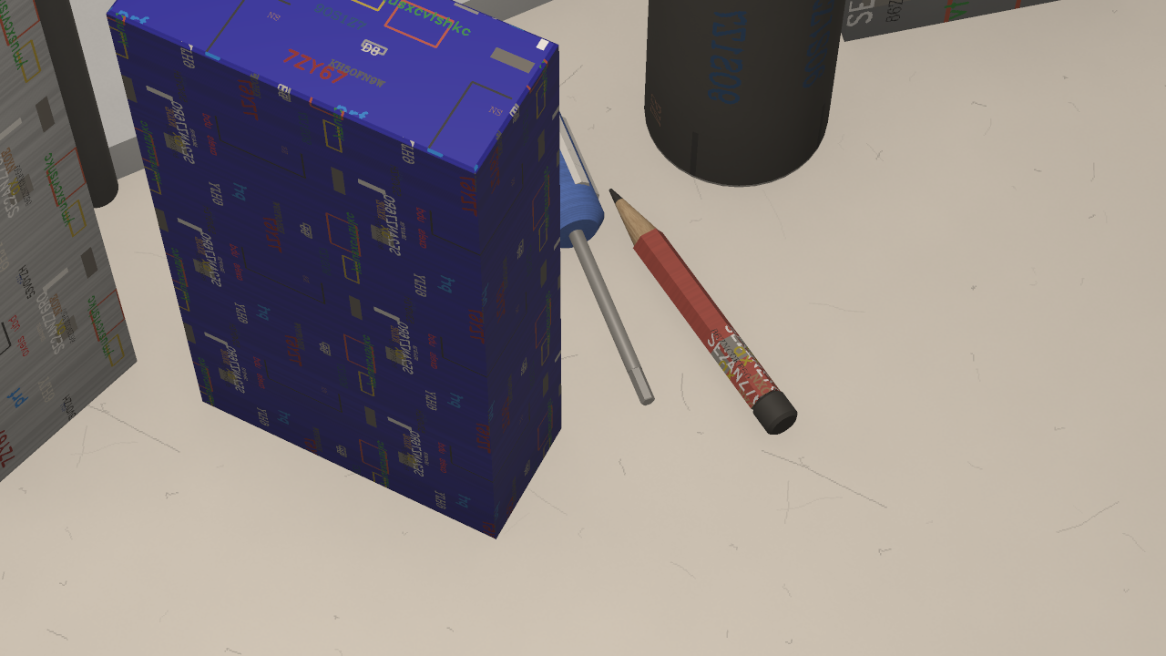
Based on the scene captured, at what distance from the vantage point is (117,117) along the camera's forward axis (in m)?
0.746

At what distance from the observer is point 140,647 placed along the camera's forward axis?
0.681 meters

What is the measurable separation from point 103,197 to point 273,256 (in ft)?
0.455

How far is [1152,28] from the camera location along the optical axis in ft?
2.569

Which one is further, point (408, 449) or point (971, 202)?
point (971, 202)

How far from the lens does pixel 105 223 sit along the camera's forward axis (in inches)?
29.41

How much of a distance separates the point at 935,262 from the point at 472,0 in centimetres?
15.4

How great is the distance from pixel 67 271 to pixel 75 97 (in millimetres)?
61

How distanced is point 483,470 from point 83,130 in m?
0.152

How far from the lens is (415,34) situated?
56.5cm

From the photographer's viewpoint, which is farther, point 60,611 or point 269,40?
point 60,611

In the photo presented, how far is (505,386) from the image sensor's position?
640 millimetres

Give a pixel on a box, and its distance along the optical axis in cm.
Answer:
(363, 230), 59.2 cm

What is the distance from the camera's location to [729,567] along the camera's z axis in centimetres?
69.3

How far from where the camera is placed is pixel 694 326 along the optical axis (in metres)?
0.724

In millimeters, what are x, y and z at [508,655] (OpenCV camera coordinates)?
(-19, 84, 680)

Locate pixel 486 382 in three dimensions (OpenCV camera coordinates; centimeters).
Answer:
(-2.3, 1.3, 62.3)

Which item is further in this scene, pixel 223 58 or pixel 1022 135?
pixel 1022 135
